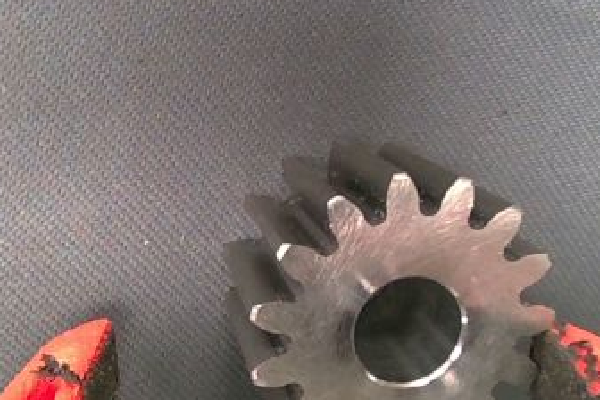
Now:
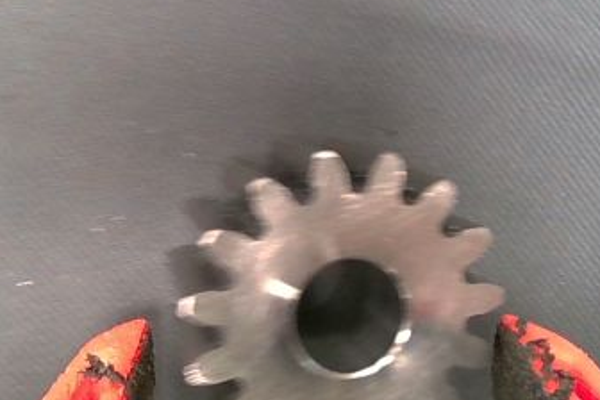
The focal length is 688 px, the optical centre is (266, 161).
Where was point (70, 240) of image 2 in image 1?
[196, 231]
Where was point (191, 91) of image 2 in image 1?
[327, 88]
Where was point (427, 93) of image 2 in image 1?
[555, 101]
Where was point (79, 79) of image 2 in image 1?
[217, 70]
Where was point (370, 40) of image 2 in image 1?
[506, 44]
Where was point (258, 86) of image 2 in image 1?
[392, 86]
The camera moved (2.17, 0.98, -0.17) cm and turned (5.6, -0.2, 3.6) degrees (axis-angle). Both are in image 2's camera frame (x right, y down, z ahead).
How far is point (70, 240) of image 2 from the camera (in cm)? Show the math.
In image 1: (196, 231)
Lens distortion: small
Corrected for the turn = (196, 231) rotated by (-5.6, 0.2, -3.6) degrees = (204, 304)
Parallax in x = 204 − 70 = 134 px
Pixels from centre = 204 − 266 = -62 px
Depth = (focal length × move right − pixels from centre × move ahead) ÷ parallax = (688 × 2.17 − (-62) × (-0.17)) ÷ 134 = (1492.96 − 10.54) ÷ 134 = 1482.42 ÷ 134 = 11.1 cm
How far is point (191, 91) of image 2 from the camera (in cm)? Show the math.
In image 1: (327, 88)
Lens distortion: small
Corrected for the turn = (327, 88) rotated by (-5.6, 0.2, -3.6) degrees = (326, 152)
Parallax in x = 326 − 191 = 135 px
Pixels from centre = 326 − 266 = 60 px
Depth = (focal length × move right − pixels from centre × move ahead) ÷ parallax = (688 × 2.17 − 60 × (-0.17)) ÷ 135 = (1492.96 − (-10.2)) ÷ 135 = 1503.16 ÷ 135 = 11.1 cm
